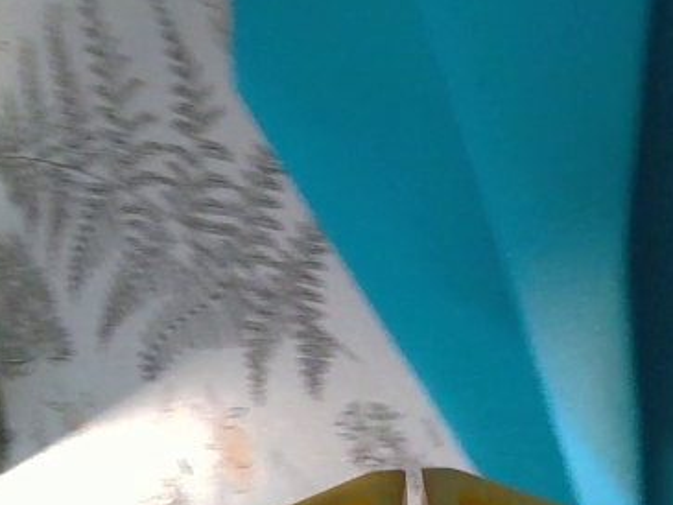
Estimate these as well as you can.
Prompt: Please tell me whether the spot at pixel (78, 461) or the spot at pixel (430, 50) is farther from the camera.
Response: Of the two, the spot at pixel (78, 461) and the spot at pixel (430, 50), the farther is the spot at pixel (78, 461).

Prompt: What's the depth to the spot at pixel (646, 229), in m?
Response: From where the picture was taken, the spot at pixel (646, 229) is about 0.100 metres away.

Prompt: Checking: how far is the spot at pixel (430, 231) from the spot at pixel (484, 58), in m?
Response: The distance separating the spot at pixel (430, 231) and the spot at pixel (484, 58) is roughly 0.032 metres.

